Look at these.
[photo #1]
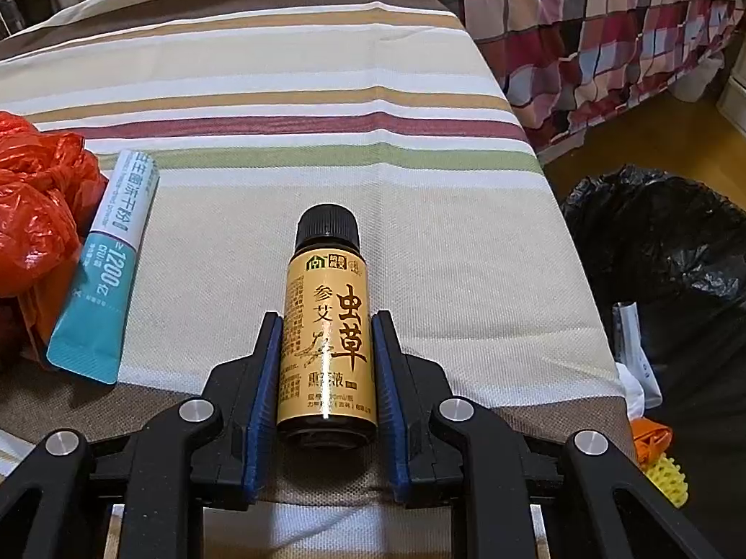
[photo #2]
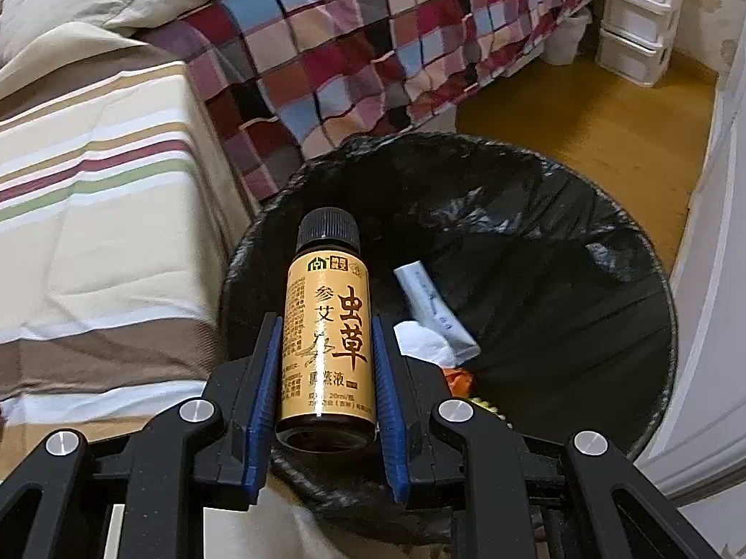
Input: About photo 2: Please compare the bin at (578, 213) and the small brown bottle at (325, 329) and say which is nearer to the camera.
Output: That would be the small brown bottle.
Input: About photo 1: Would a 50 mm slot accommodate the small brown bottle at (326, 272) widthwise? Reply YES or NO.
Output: YES
